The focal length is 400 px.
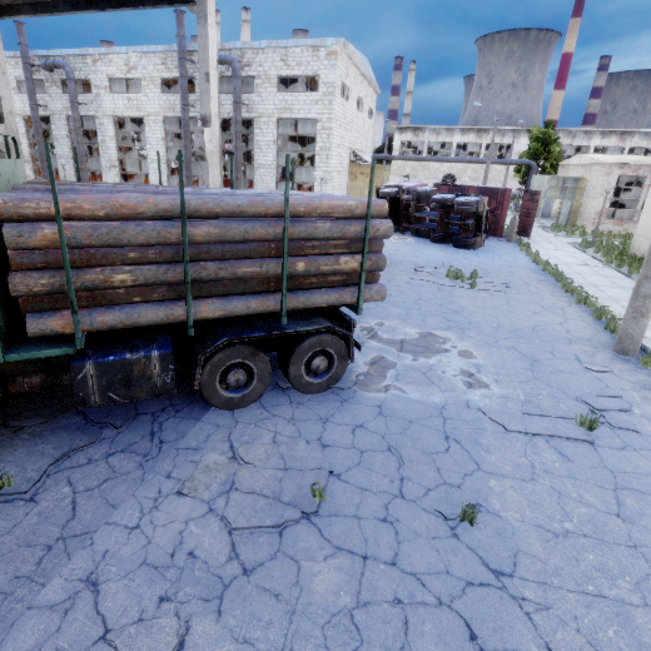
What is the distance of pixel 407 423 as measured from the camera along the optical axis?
7102 mm

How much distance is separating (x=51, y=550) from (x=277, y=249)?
15.5 feet

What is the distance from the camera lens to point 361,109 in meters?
34.9

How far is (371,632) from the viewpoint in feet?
12.9

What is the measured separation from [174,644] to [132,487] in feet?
7.10

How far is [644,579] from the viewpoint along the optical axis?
15.7 ft

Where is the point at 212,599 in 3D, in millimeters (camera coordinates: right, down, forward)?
(-1154, 2748, 4064)

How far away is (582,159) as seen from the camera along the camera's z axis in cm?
3398

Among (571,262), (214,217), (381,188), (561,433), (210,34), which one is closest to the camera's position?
(214,217)

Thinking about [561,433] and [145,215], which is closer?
[145,215]

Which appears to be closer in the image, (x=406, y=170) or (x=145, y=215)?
(x=145, y=215)

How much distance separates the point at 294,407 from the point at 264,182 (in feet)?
80.6

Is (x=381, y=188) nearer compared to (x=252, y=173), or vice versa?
(x=381, y=188)

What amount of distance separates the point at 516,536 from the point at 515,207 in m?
46.3

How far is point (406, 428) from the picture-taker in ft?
22.9

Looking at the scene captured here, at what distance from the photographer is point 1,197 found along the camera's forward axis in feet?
14.3

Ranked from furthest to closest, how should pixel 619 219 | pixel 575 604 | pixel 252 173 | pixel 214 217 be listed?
pixel 252 173, pixel 619 219, pixel 214 217, pixel 575 604

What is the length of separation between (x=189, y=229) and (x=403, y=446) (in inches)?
179

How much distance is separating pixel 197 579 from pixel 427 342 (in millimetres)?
7664

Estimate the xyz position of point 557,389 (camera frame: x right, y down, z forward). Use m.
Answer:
(4.73, 1.30, 8.62)

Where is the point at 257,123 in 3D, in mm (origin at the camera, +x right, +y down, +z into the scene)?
(-4785, -14080, 27077)

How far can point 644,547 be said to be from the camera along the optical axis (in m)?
5.17

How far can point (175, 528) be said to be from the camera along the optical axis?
4753mm
